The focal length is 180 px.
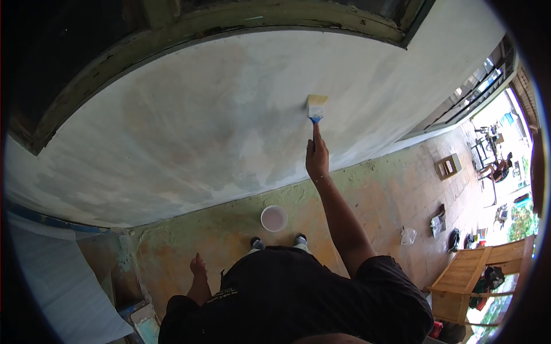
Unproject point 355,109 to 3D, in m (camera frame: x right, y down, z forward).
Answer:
(0.293, -0.235, 0.572)

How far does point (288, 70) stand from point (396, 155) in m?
2.125

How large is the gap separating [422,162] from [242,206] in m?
2.435

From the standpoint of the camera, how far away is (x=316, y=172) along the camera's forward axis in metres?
0.484

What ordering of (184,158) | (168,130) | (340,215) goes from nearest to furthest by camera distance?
(168,130) < (340,215) < (184,158)

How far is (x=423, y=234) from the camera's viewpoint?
158.1 cm

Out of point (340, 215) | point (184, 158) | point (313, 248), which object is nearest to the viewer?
point (340, 215)

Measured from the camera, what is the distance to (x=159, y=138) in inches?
14.96

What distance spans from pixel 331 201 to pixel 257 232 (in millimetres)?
1065

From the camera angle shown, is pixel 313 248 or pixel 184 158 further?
pixel 313 248

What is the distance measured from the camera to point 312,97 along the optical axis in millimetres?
443

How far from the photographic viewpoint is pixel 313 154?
49.4 cm

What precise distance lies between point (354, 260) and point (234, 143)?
494 millimetres

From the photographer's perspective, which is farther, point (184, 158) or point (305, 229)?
point (305, 229)

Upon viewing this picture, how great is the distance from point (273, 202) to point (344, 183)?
2.337ft

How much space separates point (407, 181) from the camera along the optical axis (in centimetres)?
175.3

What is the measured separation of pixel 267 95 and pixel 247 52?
14.4cm

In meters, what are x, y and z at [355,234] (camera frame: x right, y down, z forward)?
(0.194, 0.150, 0.383)

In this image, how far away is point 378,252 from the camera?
1.533 metres

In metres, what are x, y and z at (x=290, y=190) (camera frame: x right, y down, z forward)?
(0.133, 0.154, 1.591)

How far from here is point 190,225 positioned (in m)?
1.354

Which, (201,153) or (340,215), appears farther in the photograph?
(201,153)

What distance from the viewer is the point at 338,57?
314mm
